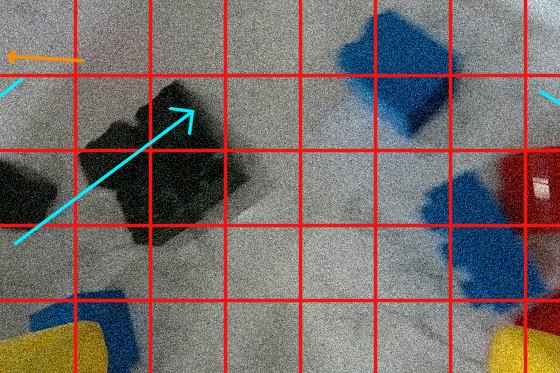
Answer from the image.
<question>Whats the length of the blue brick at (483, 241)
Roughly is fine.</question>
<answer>5 centimeters.</answer>
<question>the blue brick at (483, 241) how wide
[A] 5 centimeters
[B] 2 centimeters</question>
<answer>B</answer>
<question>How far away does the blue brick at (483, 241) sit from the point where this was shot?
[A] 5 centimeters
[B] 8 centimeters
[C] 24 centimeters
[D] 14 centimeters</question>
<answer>D</answer>
